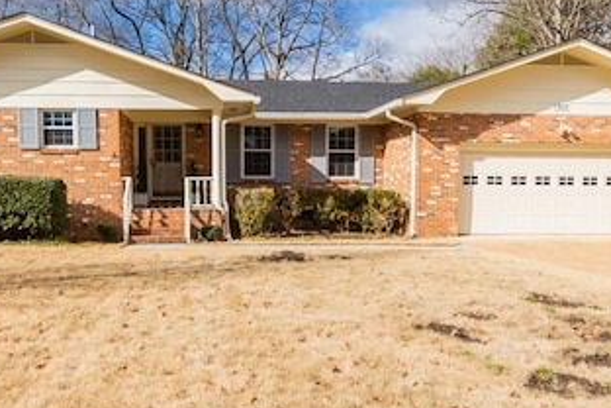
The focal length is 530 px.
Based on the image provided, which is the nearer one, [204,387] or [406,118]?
[204,387]

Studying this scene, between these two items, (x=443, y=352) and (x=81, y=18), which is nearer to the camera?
(x=443, y=352)

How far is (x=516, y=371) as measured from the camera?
4.31 m

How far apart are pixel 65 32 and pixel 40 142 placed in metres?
2.39

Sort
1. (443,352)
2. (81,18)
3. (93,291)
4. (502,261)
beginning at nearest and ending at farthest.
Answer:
(443,352) → (93,291) → (502,261) → (81,18)

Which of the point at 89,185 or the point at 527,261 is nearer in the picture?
the point at 527,261

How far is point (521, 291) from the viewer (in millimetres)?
6954

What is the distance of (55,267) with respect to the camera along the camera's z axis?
293 inches

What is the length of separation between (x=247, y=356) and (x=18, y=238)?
7553mm

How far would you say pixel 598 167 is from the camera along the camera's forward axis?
12870 millimetres

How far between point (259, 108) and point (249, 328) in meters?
9.17

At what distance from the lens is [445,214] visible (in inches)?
477

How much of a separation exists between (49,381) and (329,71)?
27.6 metres

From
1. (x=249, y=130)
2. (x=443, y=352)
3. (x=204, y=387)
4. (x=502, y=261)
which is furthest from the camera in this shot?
(x=249, y=130)

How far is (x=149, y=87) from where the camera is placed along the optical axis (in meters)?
11.2

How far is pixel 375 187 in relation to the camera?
46.2 ft

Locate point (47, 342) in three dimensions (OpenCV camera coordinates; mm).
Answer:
(-2216, 1165, 4415)

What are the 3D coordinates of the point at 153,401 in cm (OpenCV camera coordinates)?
(-102, 128, 350)

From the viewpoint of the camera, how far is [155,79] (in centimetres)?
1118

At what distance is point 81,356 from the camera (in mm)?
4155

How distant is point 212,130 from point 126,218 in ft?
9.61

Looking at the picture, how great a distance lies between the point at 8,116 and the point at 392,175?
9.01 meters

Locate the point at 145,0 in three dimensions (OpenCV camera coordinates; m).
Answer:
(-8.28, -10.47, 25.61)
